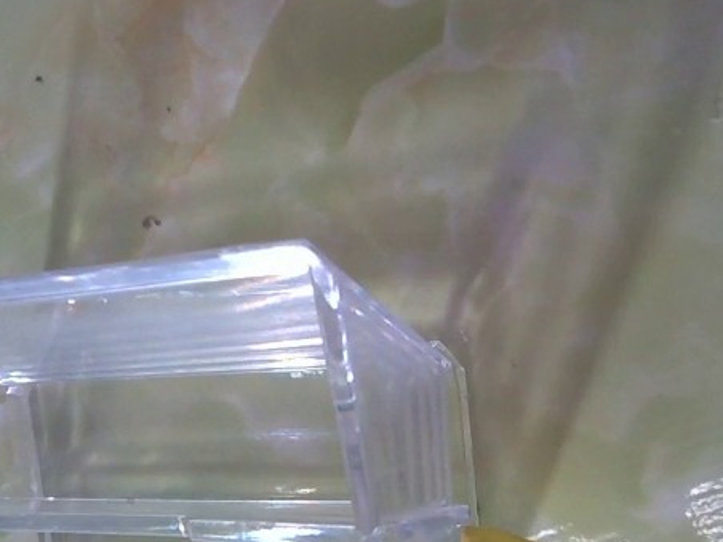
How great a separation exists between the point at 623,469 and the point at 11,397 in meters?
0.140

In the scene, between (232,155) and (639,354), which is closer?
(639,354)

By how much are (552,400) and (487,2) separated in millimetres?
75

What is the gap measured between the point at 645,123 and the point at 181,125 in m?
0.092

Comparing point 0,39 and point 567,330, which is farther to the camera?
point 0,39

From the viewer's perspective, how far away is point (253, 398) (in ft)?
0.438

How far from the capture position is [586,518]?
0.373ft

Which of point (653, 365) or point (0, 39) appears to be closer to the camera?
point (653, 365)

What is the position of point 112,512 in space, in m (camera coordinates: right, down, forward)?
(-0.058, 0.057, 0.146)

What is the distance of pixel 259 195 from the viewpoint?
0.429ft

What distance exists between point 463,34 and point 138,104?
0.070 metres

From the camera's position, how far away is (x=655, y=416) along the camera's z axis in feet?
0.359

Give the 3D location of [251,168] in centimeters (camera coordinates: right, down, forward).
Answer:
(-2.2, -2.1, 13.1)

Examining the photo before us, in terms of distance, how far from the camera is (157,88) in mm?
136

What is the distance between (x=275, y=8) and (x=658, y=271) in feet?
0.291

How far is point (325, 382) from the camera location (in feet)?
0.421

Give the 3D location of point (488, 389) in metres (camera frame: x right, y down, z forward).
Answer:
(0.025, 0.023, 0.118)

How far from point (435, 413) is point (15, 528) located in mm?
113

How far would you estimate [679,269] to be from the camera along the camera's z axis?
0.107 m

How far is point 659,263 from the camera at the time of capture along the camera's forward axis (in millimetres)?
108

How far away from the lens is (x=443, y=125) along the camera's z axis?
119mm
